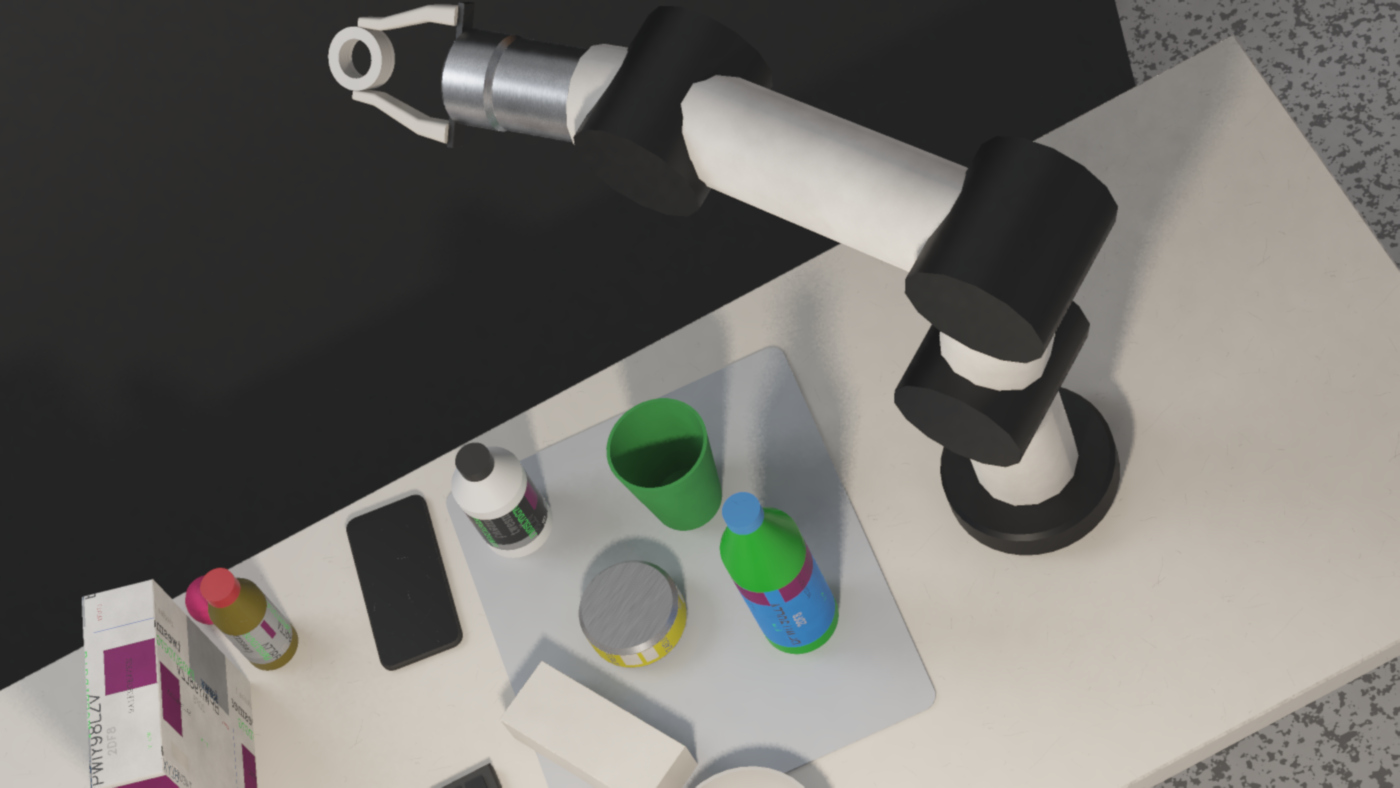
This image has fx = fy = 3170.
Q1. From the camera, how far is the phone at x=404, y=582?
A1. 268 centimeters.

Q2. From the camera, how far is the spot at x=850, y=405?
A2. 267 centimeters.

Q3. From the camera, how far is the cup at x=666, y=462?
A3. 266 centimeters.

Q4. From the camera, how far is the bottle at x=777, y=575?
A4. 244 centimeters.

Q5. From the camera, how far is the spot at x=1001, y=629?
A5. 253 centimeters.

